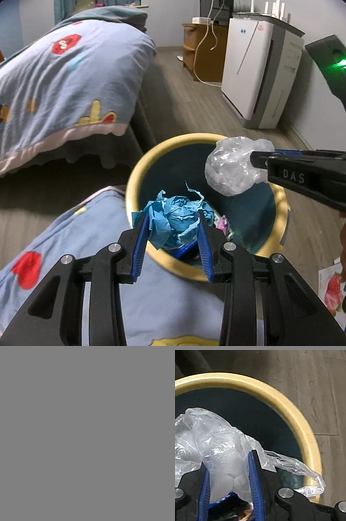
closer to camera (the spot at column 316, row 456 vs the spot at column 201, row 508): The spot at column 201, row 508.
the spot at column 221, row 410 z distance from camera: 29 cm.
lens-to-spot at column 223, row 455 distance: 11 cm.
